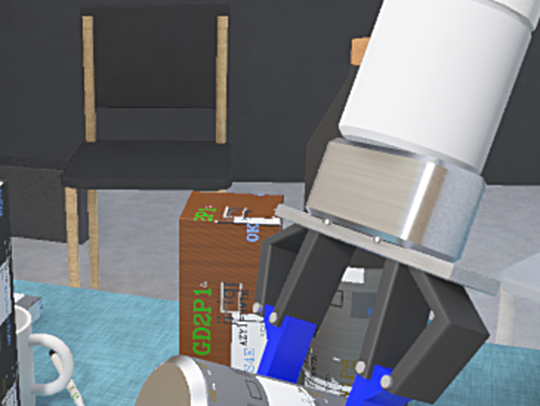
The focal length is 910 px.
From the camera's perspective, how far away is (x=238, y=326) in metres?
0.652

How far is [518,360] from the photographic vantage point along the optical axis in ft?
2.898

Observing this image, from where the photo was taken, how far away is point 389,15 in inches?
14.46

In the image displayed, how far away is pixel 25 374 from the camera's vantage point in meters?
0.731

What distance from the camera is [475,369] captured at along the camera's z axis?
862 mm

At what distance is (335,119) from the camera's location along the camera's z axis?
2.165 ft

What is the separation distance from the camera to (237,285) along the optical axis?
643 mm

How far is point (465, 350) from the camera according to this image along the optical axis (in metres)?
0.331
